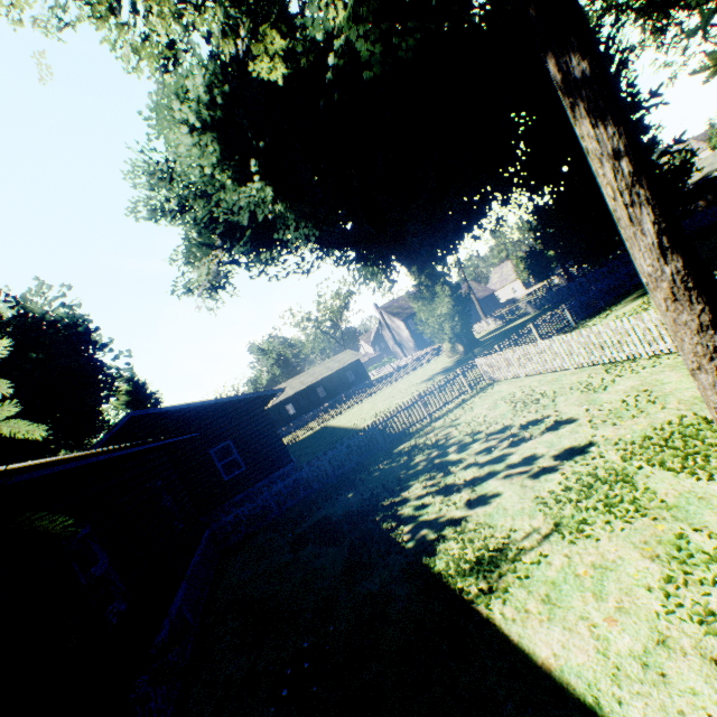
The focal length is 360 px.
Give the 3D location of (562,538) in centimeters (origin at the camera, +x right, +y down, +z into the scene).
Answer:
(305, 269, 536)

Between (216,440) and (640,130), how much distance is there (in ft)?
111

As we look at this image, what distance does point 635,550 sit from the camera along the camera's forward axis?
15.0ft

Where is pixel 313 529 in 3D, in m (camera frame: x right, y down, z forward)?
(-1.37, 5.16, 10.83)

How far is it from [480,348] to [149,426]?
24.6m

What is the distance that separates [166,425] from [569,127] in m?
33.1

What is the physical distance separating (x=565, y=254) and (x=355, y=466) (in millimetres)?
24451

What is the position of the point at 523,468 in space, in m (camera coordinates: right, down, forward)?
(3.65, 2.44, 7.92)

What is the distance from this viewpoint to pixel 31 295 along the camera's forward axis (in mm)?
19969

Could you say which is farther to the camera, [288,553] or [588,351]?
[588,351]

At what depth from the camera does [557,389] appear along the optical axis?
11.5 meters

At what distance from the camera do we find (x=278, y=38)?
7.58m

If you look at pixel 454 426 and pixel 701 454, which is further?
pixel 454 426

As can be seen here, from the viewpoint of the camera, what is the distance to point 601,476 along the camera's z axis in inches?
244

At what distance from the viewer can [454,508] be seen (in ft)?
25.8

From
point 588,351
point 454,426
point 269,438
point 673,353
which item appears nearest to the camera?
point 673,353

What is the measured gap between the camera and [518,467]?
809cm

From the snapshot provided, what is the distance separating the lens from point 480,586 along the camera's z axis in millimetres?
5332

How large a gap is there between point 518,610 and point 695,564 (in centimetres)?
204

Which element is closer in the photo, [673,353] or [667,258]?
[667,258]

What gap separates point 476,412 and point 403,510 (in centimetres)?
595

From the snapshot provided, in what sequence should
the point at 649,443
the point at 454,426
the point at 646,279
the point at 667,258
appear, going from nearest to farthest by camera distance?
the point at 667,258 < the point at 646,279 < the point at 649,443 < the point at 454,426

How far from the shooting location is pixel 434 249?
4112 cm
